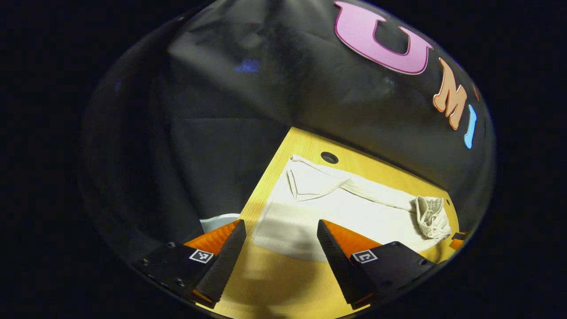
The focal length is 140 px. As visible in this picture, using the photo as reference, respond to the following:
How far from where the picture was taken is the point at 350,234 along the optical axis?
9.7cm
